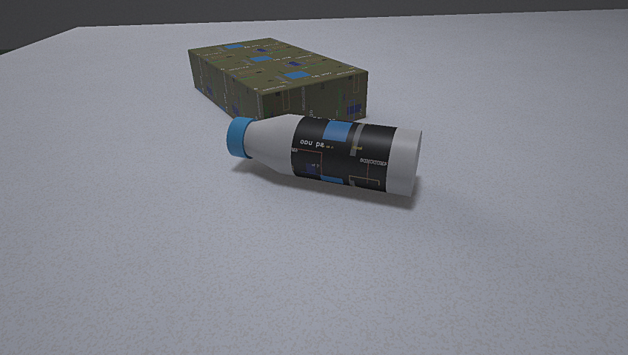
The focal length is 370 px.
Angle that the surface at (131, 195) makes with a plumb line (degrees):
90
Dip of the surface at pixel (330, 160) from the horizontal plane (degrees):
78
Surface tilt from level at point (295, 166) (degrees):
79
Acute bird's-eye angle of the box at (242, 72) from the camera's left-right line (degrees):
57
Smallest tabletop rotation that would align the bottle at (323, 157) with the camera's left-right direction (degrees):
20
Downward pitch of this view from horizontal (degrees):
32
